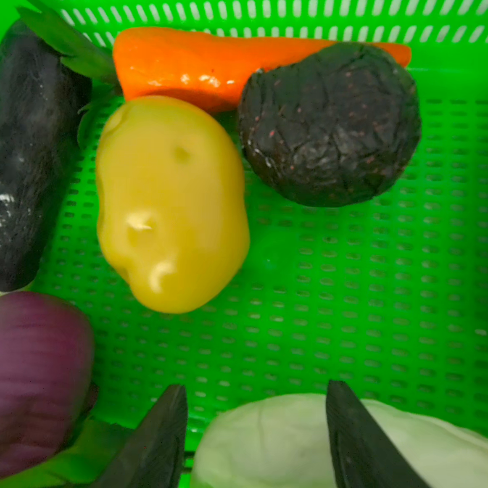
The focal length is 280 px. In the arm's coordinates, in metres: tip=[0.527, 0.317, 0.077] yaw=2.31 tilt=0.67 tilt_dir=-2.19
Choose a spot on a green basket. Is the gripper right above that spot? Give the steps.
Green basket: pixel (357, 275)
Where the gripper would land: (267, 360)
Gap right in the picture ≈ 0.046 m
Gap up in the picture ≈ 0.039 m
Picture right, in the arm's axes = (cos(yaw), sin(yaw)) = (cos(2.31), sin(2.31)) = (-0.674, 0.739)
Picture up, in the arm's axes = (-sin(yaw), cos(yaw)) = (-0.739, -0.674)
Move = gap right · picture right + gap up · picture up = 0.046 · (-0.674, 0.739) + 0.039 · (-0.739, -0.674) = (-0.060, 0.008) m
New position = tip + move = (0.527, 0.317) + (-0.060, 0.008) = (0.467, 0.325) m
Distance to move = √((-0.060)² + 0.008²) = 0.061 m
Lined up (within 0.02 m)? 0.061 ≥ 0.02, so no
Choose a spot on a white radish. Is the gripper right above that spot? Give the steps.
White radish: pixel (270, 445)
Where the gripper would land: (267, 360)
Gap right in the picture ≈ 0.004 m
Gap up in the picture ≈ -0.020 m
Picture right, in the arm's axes = (cos(yaw), sin(yaw)) = (cos(2.31), sin(2.31)) = (-0.674, 0.739)
Picture up, in the arm's axes = (-sin(yaw), cos(yaw)) = (-0.739, -0.674)
Move = gap right · picture right + gap up · picture up = 0.004 · (-0.674, 0.739) + (-0.020) · (-0.739, -0.674) = (0.012, 0.016) m
New position = tip + move = (0.527, 0.317) + (0.012, 0.016) = (0.539, 0.333) m
Distance to move = √(0.012² + 0.016²) = 0.02000 m
Lined up (within 0.02 m)? 0.02000 ≥ 0.02, so no
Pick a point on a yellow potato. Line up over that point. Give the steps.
Yellow potato: pixel (169, 200)
Where the gripper would land: (267, 360)
Gap right in the picture ≈ -0.032 m
Gap up in the picture ≈ 0.066 m
Picture right, in the arm's axes = (cos(yaw), sin(yaw)) = (cos(2.31), sin(2.31)) = (-0.674, 0.739)
Picture up, in the arm's axes = (-sin(yaw), cos(yaw)) = (-0.739, -0.674)
Move = gap right · picture right + gap up · picture up = -0.032 · (-0.674, 0.739) + 0.066 · (-0.739, -0.674) = (-0.027, -0.068) m
New position = tip + move = (0.527, 0.317) + (-0.027, -0.068) = (0.500, 0.249) m
Distance to move = √((-0.027)² + (-0.068)²) = 0.073 m
Lined up before the move (within 0.02 m)? 0.073 ≥ 0.02, so no
